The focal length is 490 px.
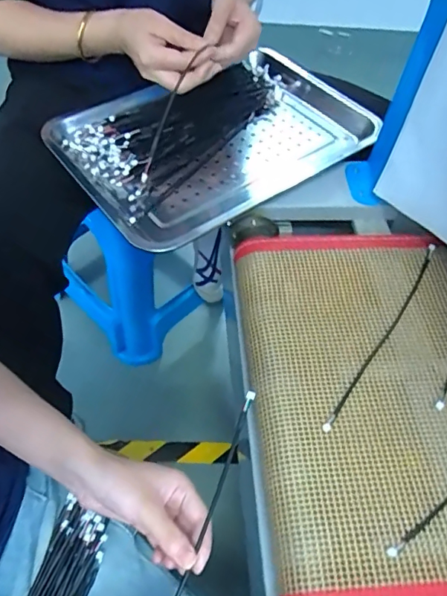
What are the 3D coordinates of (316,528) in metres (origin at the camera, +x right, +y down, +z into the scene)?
(0.080, 0.199, 0.417)

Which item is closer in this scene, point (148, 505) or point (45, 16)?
point (148, 505)

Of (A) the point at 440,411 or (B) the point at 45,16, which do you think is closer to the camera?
(A) the point at 440,411

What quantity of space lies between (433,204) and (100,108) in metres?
0.45

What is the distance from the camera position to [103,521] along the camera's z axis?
0.47 metres

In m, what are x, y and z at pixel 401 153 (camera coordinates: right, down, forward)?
(0.209, -0.170, 0.583)

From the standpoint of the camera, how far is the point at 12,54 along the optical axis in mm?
710

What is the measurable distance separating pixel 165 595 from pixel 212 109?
61.4 cm

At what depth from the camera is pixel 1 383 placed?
1.345 ft

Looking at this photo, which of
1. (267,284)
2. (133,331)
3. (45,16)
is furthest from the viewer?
(133,331)

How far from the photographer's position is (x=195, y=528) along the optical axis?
1.205ft

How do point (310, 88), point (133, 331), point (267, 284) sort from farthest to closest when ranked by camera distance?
point (133, 331)
point (310, 88)
point (267, 284)

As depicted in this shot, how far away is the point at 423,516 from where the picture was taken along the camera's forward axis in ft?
1.40

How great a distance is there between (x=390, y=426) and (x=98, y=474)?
27.4 centimetres

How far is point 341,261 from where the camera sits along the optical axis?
577 millimetres

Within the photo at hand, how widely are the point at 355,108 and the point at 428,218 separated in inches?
9.20

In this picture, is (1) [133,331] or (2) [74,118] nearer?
(2) [74,118]

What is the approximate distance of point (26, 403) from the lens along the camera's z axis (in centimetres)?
40.4

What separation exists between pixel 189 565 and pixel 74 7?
0.69 m

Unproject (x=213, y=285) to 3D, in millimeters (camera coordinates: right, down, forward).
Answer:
(-22, -27, 1062)

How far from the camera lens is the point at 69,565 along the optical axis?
0.43 metres

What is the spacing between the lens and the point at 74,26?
25.77 inches

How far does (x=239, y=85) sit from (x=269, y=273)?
33.2 cm
